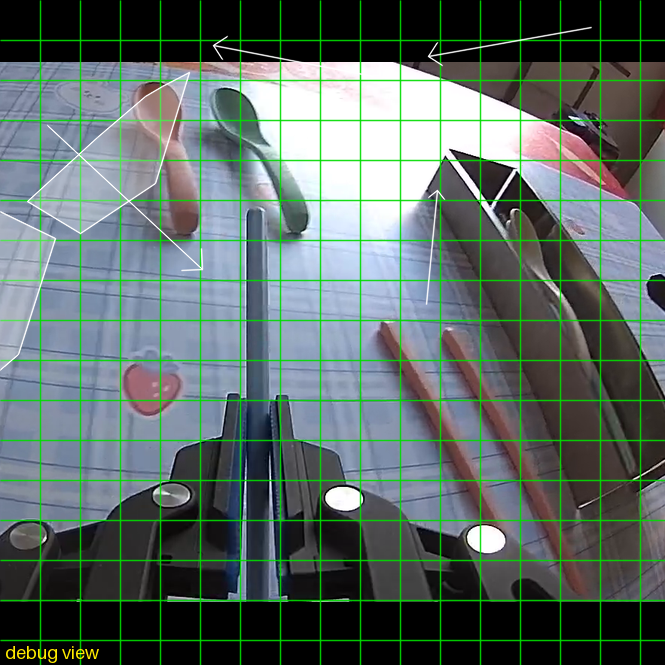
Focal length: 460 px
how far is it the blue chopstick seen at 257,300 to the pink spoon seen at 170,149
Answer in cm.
~16.5 cm.

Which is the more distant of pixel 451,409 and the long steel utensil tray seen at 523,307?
The long steel utensil tray seen at 523,307.

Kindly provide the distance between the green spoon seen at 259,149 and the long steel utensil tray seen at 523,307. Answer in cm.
~19.5 cm.

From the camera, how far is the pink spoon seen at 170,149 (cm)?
~24.7 cm.

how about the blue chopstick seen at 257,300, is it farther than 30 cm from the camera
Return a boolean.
False

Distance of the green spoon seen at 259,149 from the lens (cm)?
~28.1 cm.

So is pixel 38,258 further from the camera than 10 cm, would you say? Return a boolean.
True

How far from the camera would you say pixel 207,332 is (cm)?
~20.6 cm.

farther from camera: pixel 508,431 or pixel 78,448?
Pixel 508,431.

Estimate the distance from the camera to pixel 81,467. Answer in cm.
~14.7 cm.

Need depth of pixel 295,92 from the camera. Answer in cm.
~40.4 cm.

